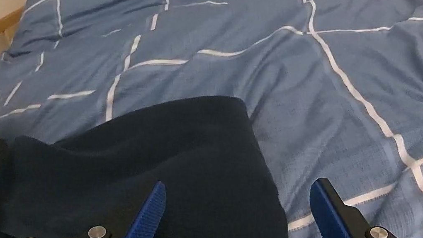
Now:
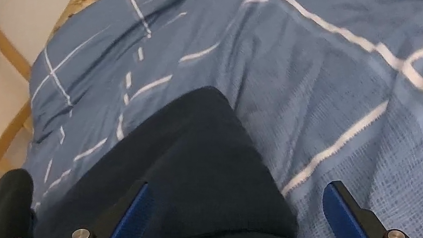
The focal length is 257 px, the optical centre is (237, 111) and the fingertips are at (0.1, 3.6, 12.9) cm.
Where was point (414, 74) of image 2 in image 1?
[420, 176]
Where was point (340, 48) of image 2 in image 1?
[360, 119]
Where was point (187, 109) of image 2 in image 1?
[215, 115]
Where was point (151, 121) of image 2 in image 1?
[171, 108]
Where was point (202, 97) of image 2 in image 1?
[232, 109]
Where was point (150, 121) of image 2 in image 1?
[169, 108]
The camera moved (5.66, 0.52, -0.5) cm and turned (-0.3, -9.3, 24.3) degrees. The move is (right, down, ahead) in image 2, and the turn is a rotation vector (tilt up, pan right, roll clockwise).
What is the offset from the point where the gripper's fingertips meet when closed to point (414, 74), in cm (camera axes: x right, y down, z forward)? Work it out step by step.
In image 1: (420, 176)
Lens distortion: too large to triangulate
Estimated depth: about 13.6 cm
Right of the camera: about 11.5 cm
Down from the camera: about -2.4 cm
From the fingertips = (right, down, depth) - fingertips = (11.5, -2.4, 13.6) - (0.1, 3.6, 12.9) = (11.4, -6.0, 0.7) cm
Between the fingers? no
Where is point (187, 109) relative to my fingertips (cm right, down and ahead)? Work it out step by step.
In image 1: (215, 115)
Lens distortion: small
Corrected for the turn = (215, 115) rotated by (0.3, 9.3, -24.3) degrees = (259, 114)
Parallax in x = 259 - 187 = 72 px
Pixels from centre = 259 - 237 = 22 px
Depth = (focal length * move right - pixels from centre * move ahead) / parallax = (257 * 5.66 - 22 * (-0.5)) / 72 = (1454.62 - (-11)) / 72 = 1465.62 / 72 = 20.4 cm
Right of the camera = (x - centre x) * depth / focal length = (187 - 237) * 20.4 / 257 = -4.0 cm
Down from the camera = (y - centre y) * depth / focal length = (109 - 111) * 20.4 / 257 = -0.2 cm
From the fingertips = (right, down, depth) - fingertips = (-4.0, -0.2, 20.4) - (0.1, 3.6, 12.9) = (-4.1, -3.8, 7.5) cm
Between the fingers? no
